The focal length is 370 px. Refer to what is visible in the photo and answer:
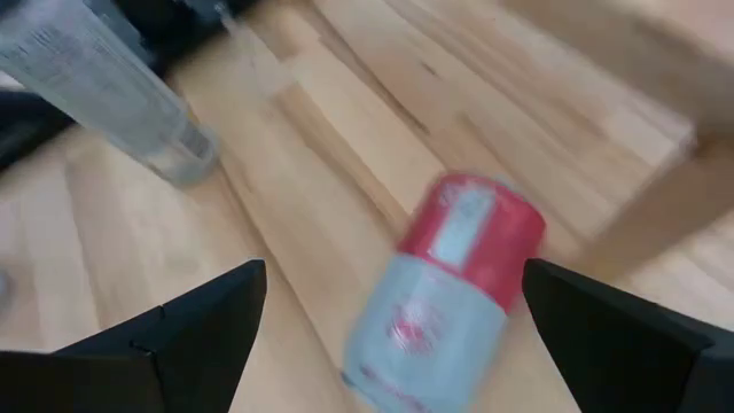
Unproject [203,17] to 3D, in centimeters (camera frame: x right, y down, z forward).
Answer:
(-16.2, -19.0, 36.9)

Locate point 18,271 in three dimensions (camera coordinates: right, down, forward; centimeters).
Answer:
(-29.7, 5.5, 31.7)

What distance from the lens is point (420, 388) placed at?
0.518 feet

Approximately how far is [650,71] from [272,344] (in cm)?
31.9

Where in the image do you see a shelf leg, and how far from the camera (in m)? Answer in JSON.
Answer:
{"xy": [642, 218], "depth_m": 0.218}

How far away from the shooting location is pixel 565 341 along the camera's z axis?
88mm

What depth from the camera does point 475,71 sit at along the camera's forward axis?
29.2 cm

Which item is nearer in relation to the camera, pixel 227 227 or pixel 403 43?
pixel 227 227

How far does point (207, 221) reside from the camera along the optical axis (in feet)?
0.95

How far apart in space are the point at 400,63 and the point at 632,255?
0.714ft

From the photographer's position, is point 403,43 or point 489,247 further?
point 403,43

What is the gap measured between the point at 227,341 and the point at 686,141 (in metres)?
0.29

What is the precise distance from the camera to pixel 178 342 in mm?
65

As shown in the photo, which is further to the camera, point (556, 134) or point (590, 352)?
point (556, 134)

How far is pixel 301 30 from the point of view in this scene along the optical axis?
35.9cm

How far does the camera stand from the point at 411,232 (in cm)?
19.5

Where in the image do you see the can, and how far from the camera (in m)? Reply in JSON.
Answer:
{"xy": [451, 286], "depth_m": 0.168}

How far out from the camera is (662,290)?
20.2 centimetres

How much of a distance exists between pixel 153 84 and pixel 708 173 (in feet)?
1.16
